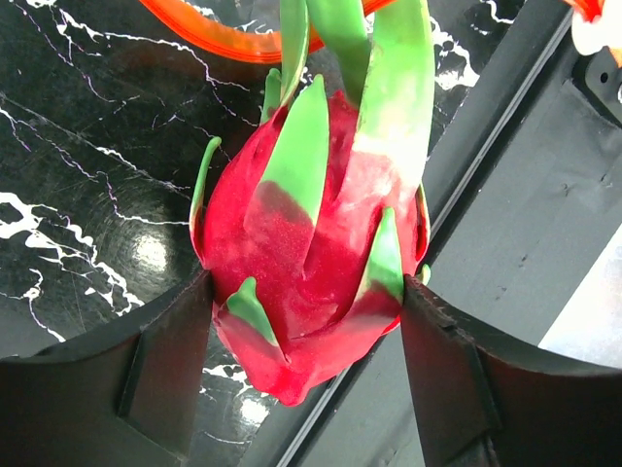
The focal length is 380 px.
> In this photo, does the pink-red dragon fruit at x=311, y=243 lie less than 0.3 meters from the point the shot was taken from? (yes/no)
Yes
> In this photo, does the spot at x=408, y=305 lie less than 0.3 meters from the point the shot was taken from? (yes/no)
Yes
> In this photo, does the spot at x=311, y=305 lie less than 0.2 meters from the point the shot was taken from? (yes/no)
Yes
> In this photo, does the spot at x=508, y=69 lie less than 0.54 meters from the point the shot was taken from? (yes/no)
Yes
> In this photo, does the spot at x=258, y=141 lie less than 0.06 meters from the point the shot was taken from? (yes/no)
No
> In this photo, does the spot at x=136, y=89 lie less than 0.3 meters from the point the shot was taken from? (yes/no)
Yes
